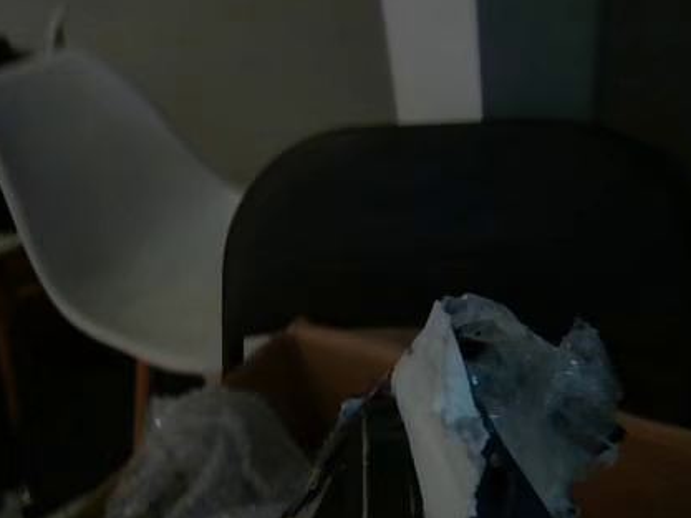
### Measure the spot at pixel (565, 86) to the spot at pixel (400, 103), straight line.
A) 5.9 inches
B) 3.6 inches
A) 5.9 inches

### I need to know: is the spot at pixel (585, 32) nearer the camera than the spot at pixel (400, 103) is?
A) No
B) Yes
B) Yes

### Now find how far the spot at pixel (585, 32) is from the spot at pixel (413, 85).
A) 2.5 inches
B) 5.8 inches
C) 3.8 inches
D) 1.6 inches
B) 5.8 inches

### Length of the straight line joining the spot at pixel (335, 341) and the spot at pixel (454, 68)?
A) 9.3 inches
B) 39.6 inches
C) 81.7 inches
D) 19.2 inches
A) 9.3 inches

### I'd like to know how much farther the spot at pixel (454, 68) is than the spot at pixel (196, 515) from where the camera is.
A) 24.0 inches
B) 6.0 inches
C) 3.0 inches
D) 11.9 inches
B) 6.0 inches

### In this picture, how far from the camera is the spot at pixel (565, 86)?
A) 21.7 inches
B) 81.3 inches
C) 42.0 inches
A) 21.7 inches

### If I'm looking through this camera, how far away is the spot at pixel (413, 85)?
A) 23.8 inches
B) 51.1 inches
A) 23.8 inches

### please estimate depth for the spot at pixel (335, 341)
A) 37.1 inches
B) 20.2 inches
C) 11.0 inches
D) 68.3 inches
B) 20.2 inches

